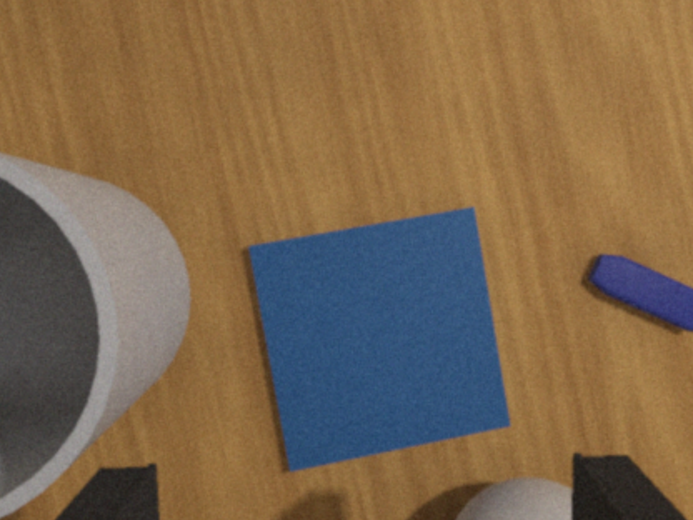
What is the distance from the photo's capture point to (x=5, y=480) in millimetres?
142

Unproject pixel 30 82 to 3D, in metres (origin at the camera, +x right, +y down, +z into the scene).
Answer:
(-0.086, -0.048, 0.202)

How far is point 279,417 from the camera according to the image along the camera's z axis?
0.685 feet

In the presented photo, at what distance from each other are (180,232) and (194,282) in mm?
15

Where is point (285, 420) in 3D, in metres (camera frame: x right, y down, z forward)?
(-0.017, 0.046, 0.205)

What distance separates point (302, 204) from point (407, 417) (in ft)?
0.224

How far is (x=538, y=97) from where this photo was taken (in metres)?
0.210

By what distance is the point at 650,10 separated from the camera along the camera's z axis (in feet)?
0.693

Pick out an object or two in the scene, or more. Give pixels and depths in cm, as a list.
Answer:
- plug (653, 294): 20.8 cm
- tile (380, 337): 20.6 cm

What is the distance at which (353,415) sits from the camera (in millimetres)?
206

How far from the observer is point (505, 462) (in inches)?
8.39

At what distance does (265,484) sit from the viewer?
209 mm

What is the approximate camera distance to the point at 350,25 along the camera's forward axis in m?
0.206
